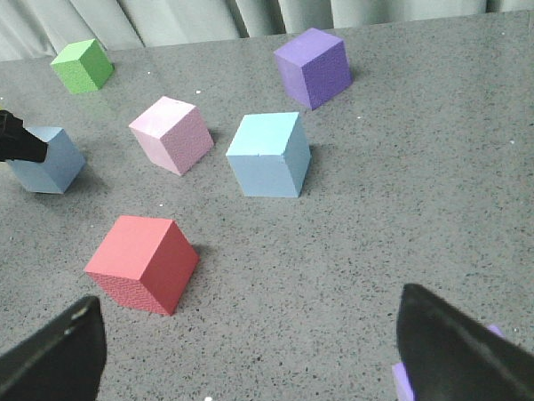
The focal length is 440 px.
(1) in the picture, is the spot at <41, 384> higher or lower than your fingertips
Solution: Lower
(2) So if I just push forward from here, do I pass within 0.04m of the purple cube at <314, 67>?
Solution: Nope
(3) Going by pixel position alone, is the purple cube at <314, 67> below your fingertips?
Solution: Nope
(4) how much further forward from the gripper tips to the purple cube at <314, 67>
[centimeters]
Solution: 41.1cm
